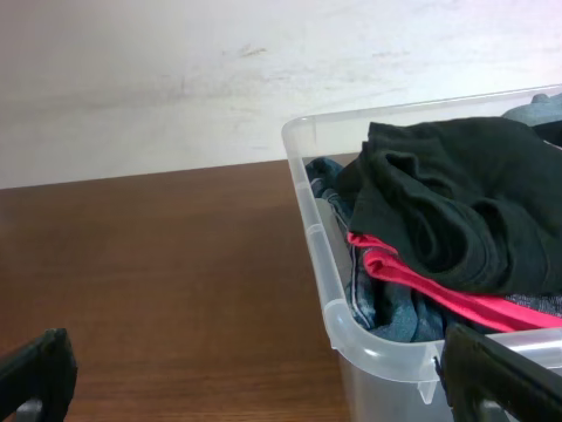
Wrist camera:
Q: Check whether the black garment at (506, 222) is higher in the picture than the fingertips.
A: Yes
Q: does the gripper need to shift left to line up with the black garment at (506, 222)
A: No
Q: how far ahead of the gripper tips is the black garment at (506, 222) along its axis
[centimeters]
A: Approx. 10 cm
